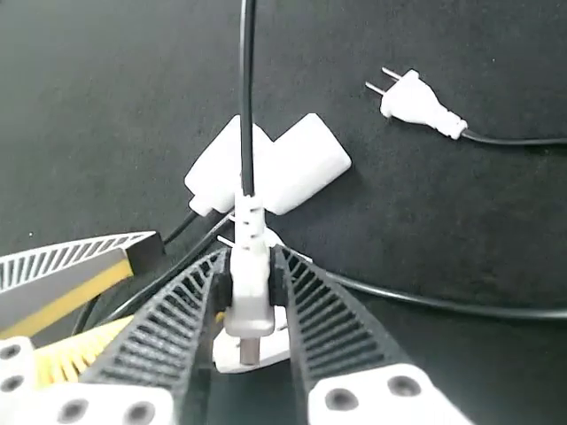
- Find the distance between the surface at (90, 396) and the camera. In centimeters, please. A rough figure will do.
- 7 centimeters
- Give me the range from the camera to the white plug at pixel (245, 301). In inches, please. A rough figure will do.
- 5 inches
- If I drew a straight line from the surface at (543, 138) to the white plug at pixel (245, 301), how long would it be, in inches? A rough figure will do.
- 6 inches
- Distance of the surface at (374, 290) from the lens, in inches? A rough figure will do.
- 7 inches
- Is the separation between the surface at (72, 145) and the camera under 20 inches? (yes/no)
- yes
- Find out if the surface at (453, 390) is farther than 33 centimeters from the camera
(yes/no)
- no
